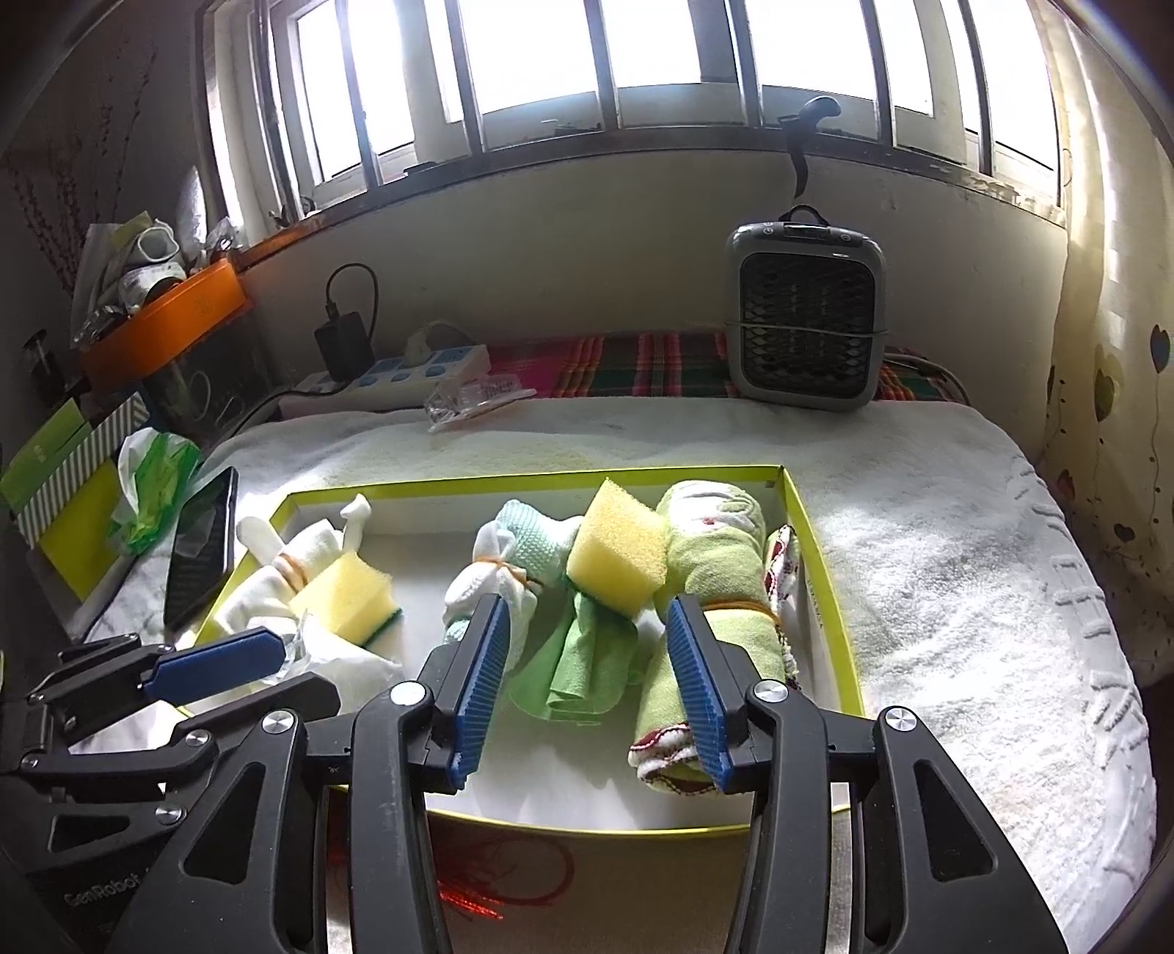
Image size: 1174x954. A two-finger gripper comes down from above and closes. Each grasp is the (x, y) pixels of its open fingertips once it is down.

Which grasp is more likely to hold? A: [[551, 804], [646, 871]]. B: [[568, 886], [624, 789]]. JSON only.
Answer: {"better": "B", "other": "slips"}

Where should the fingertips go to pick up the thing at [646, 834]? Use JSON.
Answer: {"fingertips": [[589, 873], [595, 804]]}

